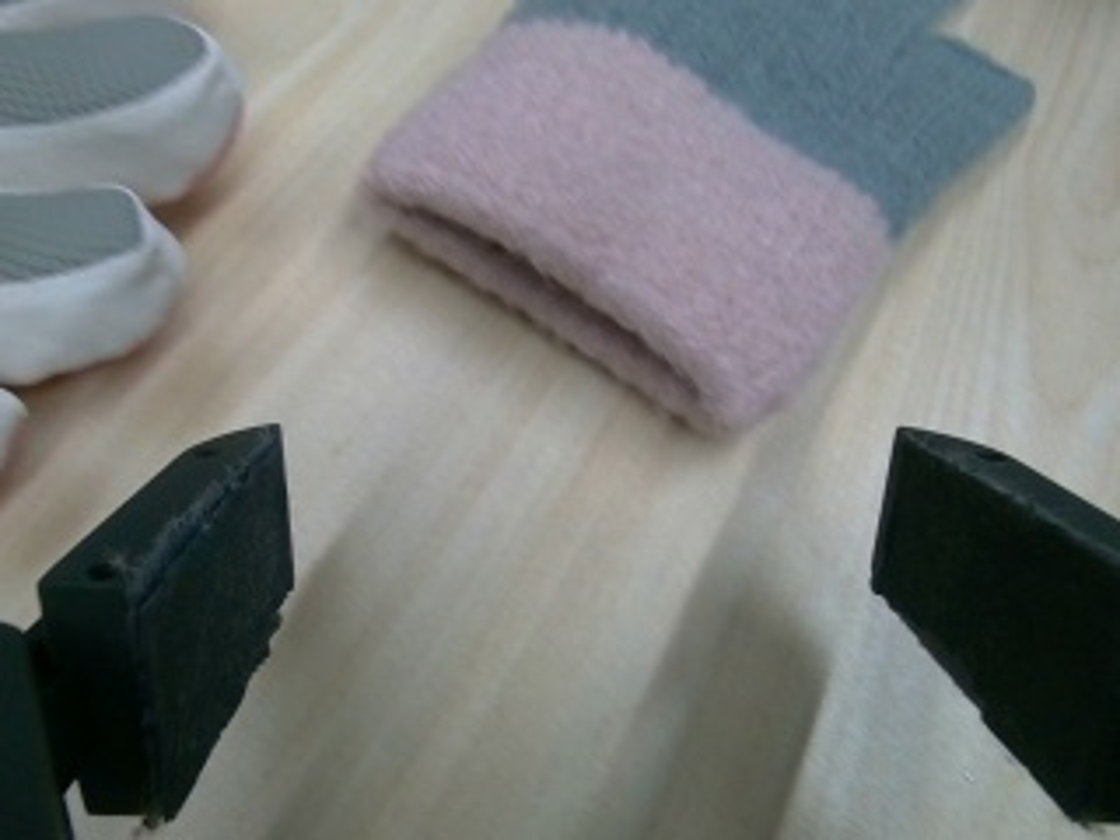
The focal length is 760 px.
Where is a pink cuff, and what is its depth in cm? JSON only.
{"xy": [572, 176], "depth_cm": 12.3}
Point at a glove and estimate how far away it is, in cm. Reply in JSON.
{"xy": [670, 169], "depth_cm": 12.9}
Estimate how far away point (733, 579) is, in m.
0.114
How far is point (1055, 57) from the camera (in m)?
0.175
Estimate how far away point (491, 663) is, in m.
0.107
